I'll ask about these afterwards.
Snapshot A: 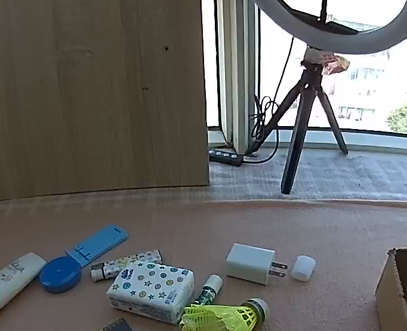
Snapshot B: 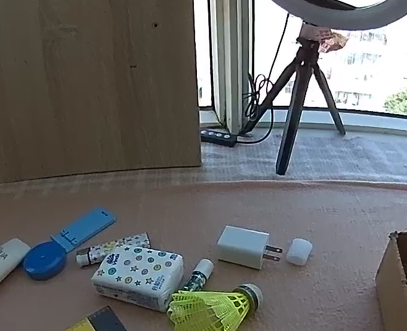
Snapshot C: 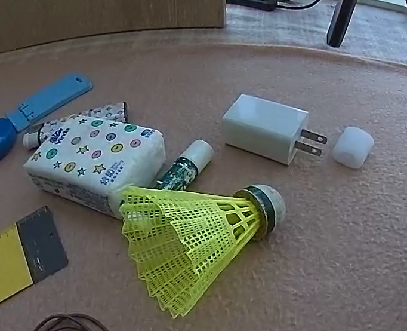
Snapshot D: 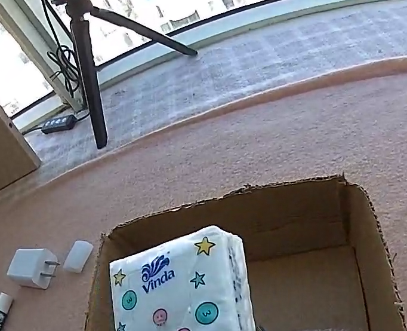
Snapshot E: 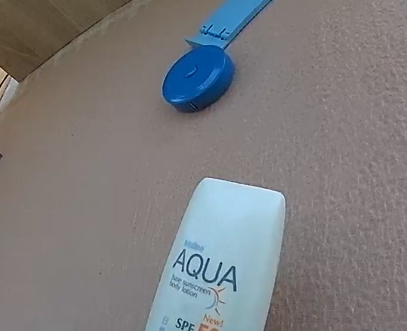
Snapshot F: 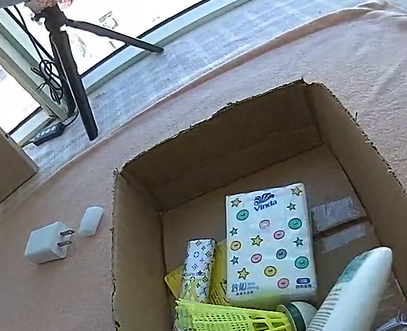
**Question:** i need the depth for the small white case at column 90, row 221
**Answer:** 0.358 m.

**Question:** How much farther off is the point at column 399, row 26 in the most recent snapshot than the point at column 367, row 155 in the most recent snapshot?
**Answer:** 0.164 m.

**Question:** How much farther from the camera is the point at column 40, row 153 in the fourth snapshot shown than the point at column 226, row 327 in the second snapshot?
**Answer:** 0.266 m.

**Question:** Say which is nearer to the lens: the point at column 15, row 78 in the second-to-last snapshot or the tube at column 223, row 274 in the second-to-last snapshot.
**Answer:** The tube at column 223, row 274 in the second-to-last snapshot.

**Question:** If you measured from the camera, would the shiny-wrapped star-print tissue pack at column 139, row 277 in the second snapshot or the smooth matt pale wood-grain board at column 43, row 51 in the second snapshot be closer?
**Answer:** The shiny-wrapped star-print tissue pack.

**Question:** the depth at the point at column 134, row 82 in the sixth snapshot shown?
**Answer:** 0.558 m.

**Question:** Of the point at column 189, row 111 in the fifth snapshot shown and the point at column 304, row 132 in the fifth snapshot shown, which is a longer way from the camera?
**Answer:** The point at column 189, row 111 in the fifth snapshot shown.

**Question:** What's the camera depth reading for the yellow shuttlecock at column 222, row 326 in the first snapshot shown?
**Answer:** 0.276 m.

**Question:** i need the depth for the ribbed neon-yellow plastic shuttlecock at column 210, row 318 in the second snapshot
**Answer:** 0.260 m.

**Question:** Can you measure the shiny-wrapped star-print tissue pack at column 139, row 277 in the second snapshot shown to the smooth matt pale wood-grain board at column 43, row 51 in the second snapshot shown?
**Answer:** 0.359 m.

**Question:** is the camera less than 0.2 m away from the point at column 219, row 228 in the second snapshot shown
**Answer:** No.

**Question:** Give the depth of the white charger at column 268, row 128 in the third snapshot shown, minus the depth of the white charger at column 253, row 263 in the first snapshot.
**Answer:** -0.149 m.

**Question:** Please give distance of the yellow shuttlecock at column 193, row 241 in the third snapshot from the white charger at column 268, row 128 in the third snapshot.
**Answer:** 0.108 m.

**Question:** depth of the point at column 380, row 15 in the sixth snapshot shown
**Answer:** 0.395 m.

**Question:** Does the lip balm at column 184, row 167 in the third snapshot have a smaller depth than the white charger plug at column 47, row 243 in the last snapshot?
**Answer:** Yes.

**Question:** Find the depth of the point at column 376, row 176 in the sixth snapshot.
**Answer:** 0.200 m.

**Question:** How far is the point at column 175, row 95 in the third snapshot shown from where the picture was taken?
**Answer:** 0.293 m.

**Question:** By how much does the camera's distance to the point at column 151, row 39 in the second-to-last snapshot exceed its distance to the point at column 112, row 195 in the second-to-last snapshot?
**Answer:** 0.076 m.

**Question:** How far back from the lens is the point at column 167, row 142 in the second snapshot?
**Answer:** 0.528 m.

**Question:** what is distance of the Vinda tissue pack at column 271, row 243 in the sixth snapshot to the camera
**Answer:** 0.215 m.

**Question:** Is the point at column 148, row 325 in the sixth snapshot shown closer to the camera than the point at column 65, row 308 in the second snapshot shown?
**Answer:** Yes.

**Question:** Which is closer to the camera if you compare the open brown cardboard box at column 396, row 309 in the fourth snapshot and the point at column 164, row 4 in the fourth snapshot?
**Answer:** The open brown cardboard box at column 396, row 309 in the fourth snapshot.

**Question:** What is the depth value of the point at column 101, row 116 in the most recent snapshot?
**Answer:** 0.530 m.

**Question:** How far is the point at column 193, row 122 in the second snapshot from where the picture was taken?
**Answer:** 0.518 m.

